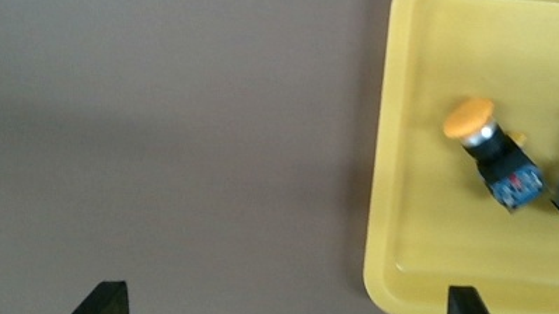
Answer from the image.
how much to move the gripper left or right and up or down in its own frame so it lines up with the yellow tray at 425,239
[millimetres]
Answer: Aligning the claw with the yellow tray at 425,239 in the gripper's own frame takes 89 millimetres right and 78 millimetres down.
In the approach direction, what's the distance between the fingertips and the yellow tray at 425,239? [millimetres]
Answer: Around 251 millimetres to go.
